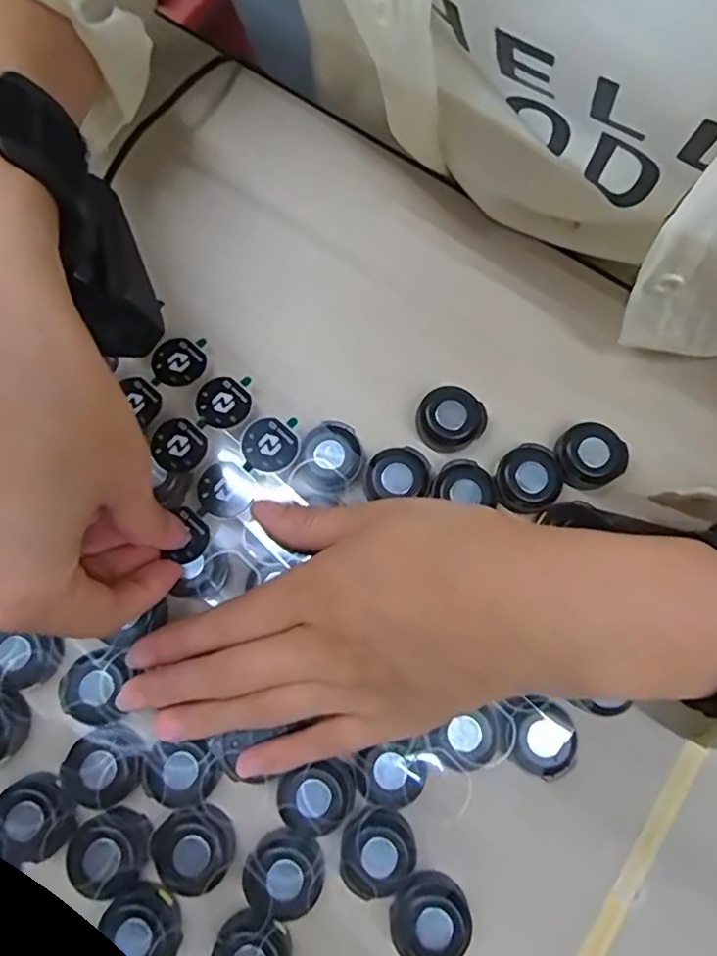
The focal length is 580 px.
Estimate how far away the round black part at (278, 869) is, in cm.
22.6
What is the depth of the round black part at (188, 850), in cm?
22.9
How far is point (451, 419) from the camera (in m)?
0.259
